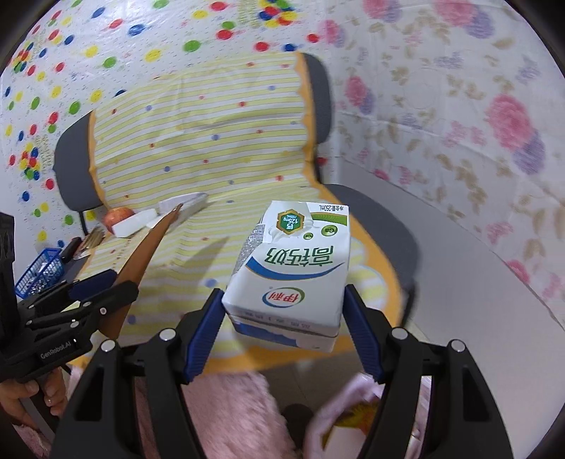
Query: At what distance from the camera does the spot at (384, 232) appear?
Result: 12.0 inches
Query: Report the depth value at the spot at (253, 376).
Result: 8.9 inches
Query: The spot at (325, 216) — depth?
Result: 6.1 inches
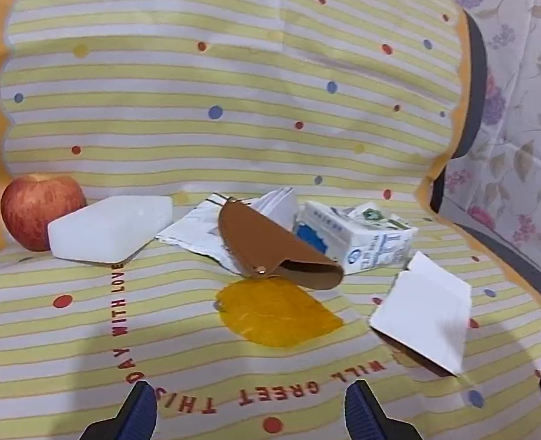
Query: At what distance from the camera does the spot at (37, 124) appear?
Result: 11.2 inches
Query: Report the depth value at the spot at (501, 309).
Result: 12.2 inches
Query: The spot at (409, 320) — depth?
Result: 10.2 inches
